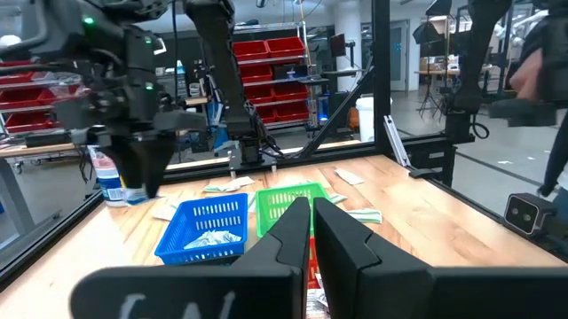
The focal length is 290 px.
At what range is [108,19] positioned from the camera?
0.299m

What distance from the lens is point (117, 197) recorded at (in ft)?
2.003

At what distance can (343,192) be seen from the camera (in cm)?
58.6

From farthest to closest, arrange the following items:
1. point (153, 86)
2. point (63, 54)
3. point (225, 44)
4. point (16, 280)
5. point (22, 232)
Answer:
point (22, 232) → point (225, 44) → point (16, 280) → point (153, 86) → point (63, 54)

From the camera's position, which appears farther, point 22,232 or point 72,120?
point 22,232

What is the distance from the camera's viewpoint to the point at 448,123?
787 mm

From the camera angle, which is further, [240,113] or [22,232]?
[22,232]

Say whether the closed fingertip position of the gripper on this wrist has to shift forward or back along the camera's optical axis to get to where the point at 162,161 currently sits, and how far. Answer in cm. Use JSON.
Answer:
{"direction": "forward", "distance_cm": 24.4}

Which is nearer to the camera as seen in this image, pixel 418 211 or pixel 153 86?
pixel 153 86

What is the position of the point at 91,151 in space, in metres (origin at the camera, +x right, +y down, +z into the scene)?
(-0.390, -0.021, 0.571)

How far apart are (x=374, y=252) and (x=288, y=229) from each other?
0.023 m

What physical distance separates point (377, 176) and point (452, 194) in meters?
0.156

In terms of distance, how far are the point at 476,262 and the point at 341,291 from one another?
374 mm

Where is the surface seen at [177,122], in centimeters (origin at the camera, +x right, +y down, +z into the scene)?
(-11.6, -4.2, 30.4)

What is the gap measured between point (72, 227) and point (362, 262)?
66.3cm

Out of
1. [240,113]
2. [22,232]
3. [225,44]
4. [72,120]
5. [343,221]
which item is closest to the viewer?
[343,221]

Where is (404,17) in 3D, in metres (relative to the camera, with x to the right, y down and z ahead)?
(1.497, -1.847, 3.624)

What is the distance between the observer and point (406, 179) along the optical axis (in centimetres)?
61.9

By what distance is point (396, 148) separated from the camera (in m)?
0.702

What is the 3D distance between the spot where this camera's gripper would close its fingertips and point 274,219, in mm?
383

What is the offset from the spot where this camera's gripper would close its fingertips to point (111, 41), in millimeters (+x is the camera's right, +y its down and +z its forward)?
(-194, -146, 189)

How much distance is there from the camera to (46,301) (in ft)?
1.206

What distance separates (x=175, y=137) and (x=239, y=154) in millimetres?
401

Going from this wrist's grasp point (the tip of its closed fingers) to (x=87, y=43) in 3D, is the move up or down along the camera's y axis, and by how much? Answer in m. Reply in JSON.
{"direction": "up", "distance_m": 0.135}

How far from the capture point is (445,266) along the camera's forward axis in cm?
35.7

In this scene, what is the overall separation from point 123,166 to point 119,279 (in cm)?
36.8

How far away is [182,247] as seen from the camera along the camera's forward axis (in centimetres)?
42.2
